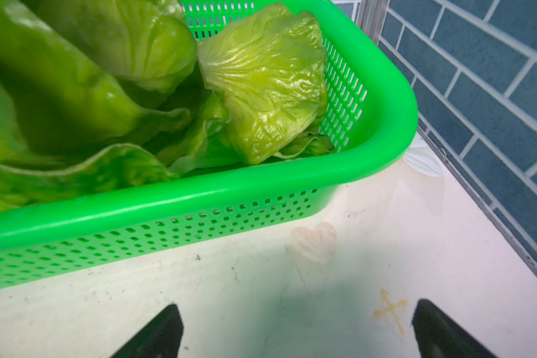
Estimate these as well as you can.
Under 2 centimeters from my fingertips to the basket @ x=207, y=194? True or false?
False.
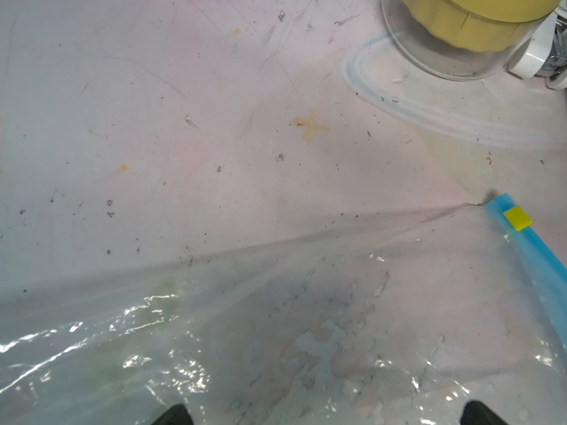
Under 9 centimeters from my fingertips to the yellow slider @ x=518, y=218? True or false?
False.
